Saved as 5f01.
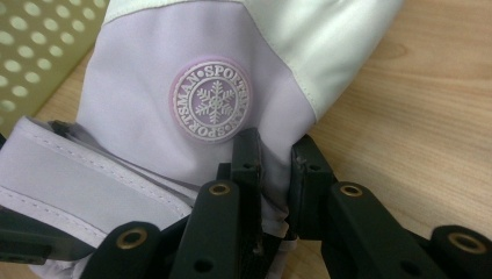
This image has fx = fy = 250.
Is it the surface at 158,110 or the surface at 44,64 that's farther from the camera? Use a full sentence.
Of the surface at 158,110 and the surface at 44,64, the one with the larger depth is the surface at 44,64.
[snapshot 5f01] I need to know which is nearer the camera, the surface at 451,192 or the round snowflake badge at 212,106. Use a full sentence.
Between the surface at 451,192 and the round snowflake badge at 212,106, the lens is nearest to the round snowflake badge at 212,106.
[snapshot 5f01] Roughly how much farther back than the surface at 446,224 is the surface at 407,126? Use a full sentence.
The range offset of the surface at 407,126 beyond the surface at 446,224 is 2.2 cm.
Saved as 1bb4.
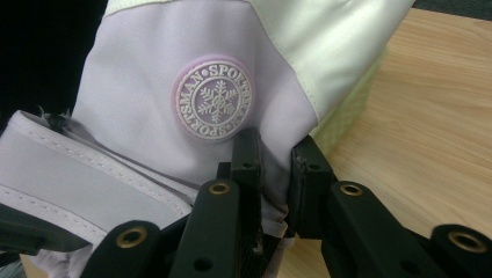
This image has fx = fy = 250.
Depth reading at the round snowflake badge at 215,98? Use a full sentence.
Measured from the camera, the round snowflake badge at 215,98 is 9.0 cm away.
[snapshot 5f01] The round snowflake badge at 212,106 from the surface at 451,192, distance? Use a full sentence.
The estimated distance from the surface at 451,192 to the round snowflake badge at 212,106 is 12.5 cm.
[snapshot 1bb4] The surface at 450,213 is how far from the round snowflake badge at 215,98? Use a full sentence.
The distance from the round snowflake badge at 215,98 to the surface at 450,213 is 24.6 cm.
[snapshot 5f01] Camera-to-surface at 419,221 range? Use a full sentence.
The camera sees the surface at 419,221 at a depth of 12.3 cm.
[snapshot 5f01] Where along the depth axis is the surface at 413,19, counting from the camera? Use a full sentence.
The distance from the camera to the surface at 413,19 comes out to 16.6 cm.
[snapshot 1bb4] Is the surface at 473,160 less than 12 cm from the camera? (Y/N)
N
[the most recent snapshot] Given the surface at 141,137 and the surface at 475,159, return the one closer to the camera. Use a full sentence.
Between the surface at 475,159 and the surface at 141,137, the nearer to the camera turns out to be the surface at 141,137.
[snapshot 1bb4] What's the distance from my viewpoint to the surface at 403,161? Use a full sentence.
Looking through the camera, the surface at 403,161 is about 25.4 cm away.
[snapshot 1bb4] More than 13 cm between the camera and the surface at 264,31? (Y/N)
N
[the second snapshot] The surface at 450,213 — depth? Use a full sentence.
From the lens, the surface at 450,213 is about 22.1 cm away.
